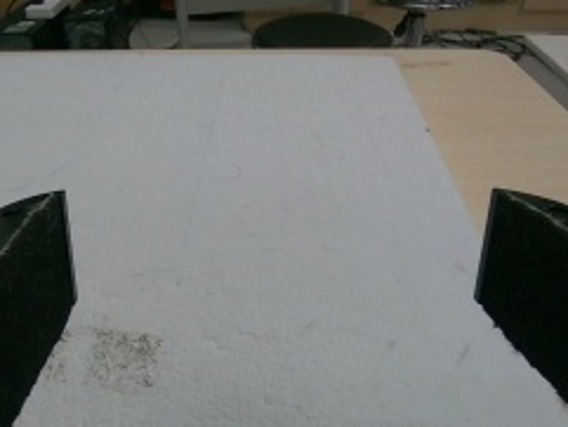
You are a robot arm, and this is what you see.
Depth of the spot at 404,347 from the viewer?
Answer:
179 millimetres
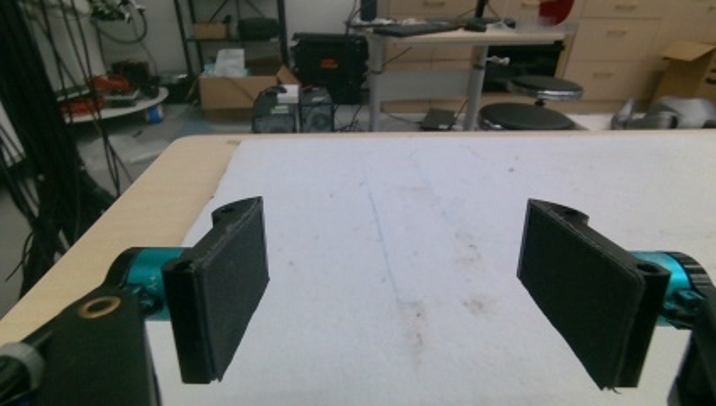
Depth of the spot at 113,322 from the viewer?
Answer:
58 millimetres
